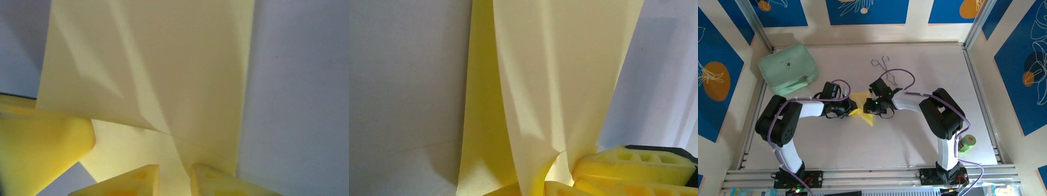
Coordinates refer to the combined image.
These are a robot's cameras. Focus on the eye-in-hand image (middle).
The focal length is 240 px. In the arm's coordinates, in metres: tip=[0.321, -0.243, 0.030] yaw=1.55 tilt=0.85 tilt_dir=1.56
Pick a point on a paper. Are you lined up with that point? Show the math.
Paper: at (563, 48)
Spot straight below the gripper: (536, 193)
Error right in the image: about 0.026 m
Error up in the image: about 0.050 m
Image right, in the arm's axes = (cos(yaw), sin(yaw)) = (cos(1.55), sin(1.55)) = (0.021, 1.000)
Image up, in the arm's axes = (-sin(yaw), cos(yaw)) = (-1.000, 0.021)
Move = error right * image right + error up * image up = 0.026 * (0.021, 1.000) + 0.050 * (-1.000, 0.021) = (-0.049, 0.027) m
Goal = tip + move = (0.321, -0.243) + (-0.049, 0.027) = (0.272, -0.216) m
Length of the move = sqrt((-0.049)^2 + 0.027^2) = 0.056 m
Lined up (within 0.02 m)? 0.056 >= 0.02, so no
